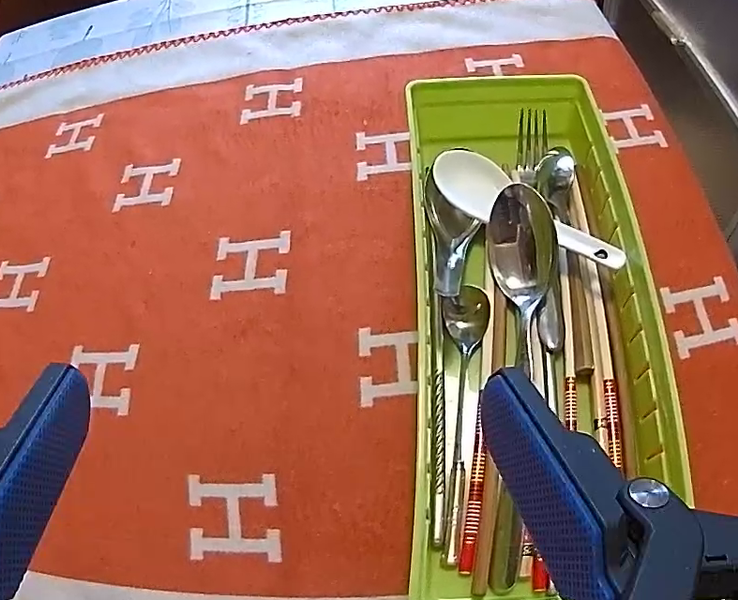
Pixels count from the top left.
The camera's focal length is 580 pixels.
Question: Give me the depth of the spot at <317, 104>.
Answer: About 0.411 m.

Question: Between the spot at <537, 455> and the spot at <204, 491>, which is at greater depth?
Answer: The spot at <204, 491>.

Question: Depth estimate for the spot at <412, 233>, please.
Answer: About 0.346 m.

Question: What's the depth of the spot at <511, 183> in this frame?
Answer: About 0.330 m.

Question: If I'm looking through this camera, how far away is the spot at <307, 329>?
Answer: About 0.320 m.

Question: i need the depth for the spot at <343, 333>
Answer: About 0.317 m.

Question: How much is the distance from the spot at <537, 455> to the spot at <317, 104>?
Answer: About 0.361 m.

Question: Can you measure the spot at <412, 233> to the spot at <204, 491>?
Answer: About 0.188 m.

